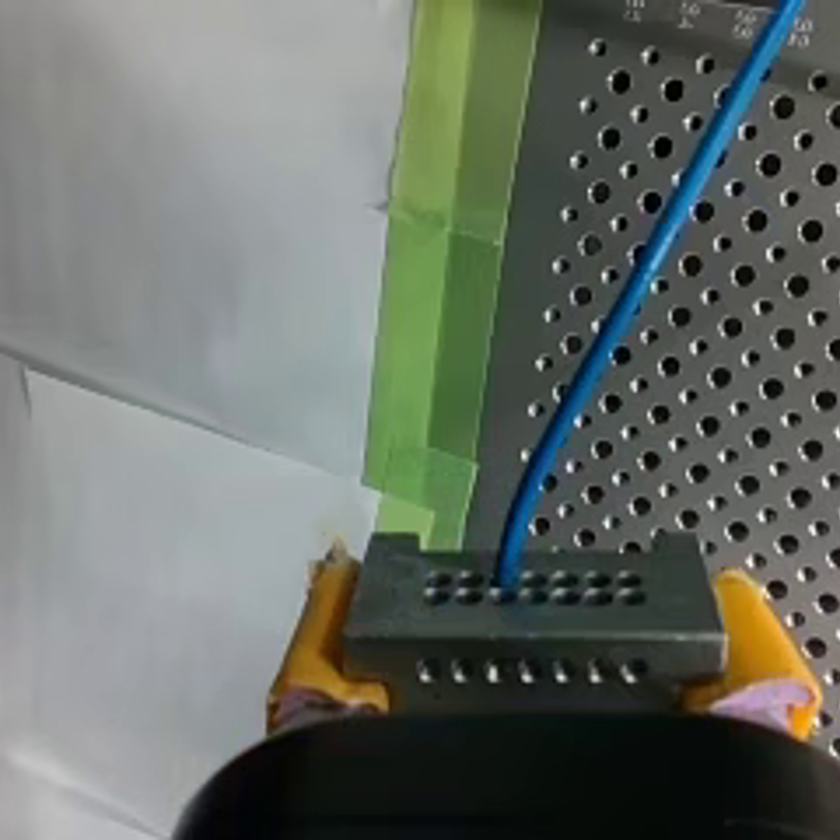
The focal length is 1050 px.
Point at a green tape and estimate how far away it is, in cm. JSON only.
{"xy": [449, 162], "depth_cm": 41.8}
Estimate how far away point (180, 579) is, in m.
0.522
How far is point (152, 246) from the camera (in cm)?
47.2
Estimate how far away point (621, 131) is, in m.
0.396
